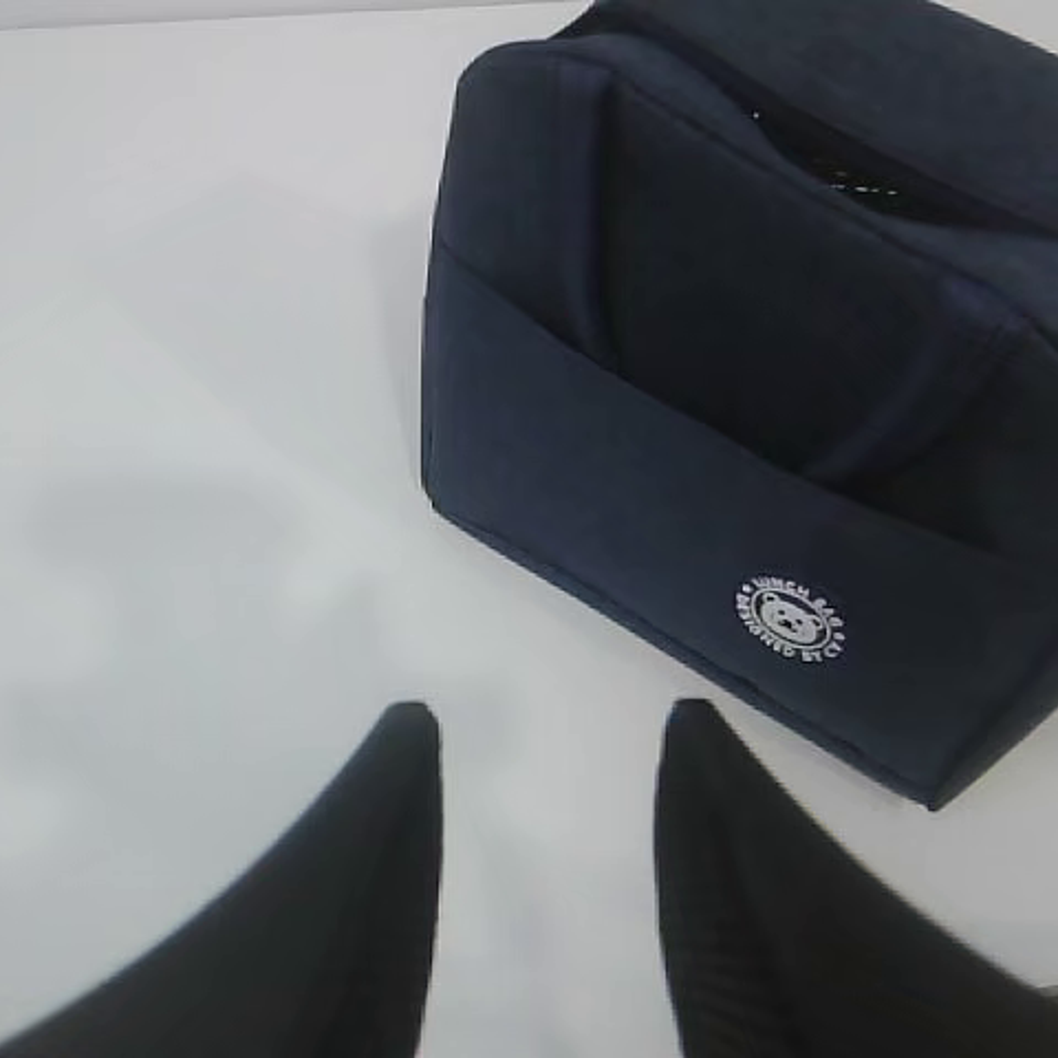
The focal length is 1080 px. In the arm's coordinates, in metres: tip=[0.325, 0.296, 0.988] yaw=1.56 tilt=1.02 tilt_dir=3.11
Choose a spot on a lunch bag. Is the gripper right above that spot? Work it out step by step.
Lunch bag: pixel (814, 419)
Going straight down, the gripper lands at: (521, 1052)
Offset right in the image ≈ 0.045 m
Offset up in the image ≈ 0.078 m
Image right, in the arm's axes = (cos(yaw), sin(yaw)) = (cos(1.56), sin(1.56)) = (0.011, 1.000)
Image up, in the arm's axes = (-sin(yaw), cos(yaw)) = (-1.000, 0.011)
Move = offset right × image right + offset up × image up = 0.045 × (0.011, 1.000) + 0.078 × (-1.000, 0.011) = (-0.078, 0.046) m
Target = tip + move = (0.325, 0.296) + (-0.078, 0.046) = (0.247, 0.342) m
Length of the move = √((-0.078)² + 0.046²) = 0.091 m
Lined up (within 0.02 m)? 0.091 ≥ 0.02, so no
